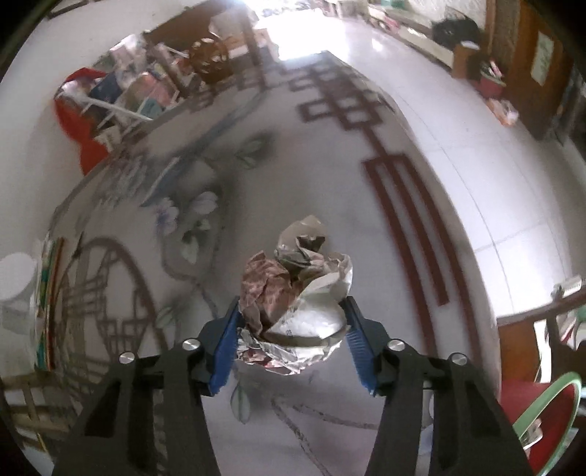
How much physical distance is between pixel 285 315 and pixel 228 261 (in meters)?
0.086

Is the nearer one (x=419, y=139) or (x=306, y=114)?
(x=306, y=114)

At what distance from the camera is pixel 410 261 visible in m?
0.133

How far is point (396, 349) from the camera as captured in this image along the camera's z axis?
0.235 ft

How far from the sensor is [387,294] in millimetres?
130

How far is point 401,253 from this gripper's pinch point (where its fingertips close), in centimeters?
7.7

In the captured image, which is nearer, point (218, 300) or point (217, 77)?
point (218, 300)

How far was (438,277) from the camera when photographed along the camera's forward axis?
0.124 metres

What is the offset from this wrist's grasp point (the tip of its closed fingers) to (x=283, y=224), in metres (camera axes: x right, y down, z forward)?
(-0.008, -0.053, 0.036)

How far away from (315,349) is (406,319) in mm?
65

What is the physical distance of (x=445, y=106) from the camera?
1076 millimetres

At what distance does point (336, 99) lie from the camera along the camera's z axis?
0.206m

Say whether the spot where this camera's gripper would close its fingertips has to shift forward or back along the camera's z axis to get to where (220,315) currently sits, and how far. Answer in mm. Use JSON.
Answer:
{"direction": "forward", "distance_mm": 24}

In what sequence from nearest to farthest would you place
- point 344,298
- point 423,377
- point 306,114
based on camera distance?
point 423,377 → point 344,298 → point 306,114

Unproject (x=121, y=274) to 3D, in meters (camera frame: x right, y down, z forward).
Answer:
(-0.191, 0.031, 0.197)

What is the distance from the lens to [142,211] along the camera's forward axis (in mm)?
221

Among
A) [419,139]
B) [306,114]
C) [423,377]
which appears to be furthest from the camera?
[419,139]

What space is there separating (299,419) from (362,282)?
0.100 m

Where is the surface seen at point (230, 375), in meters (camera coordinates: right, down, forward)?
(-0.044, 0.090, 0.135)

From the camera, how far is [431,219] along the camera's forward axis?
0.139m

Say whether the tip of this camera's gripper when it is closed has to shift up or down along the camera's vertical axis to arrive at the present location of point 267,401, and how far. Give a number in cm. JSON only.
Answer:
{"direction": "down", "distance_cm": 6.6}

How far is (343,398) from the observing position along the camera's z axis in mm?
114

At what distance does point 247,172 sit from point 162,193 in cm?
10.9

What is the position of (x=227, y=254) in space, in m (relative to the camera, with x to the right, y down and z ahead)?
(-0.050, 0.006, 0.169)

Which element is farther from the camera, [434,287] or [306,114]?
[306,114]

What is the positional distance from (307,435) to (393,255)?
0.439 feet

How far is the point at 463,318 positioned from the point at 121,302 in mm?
303
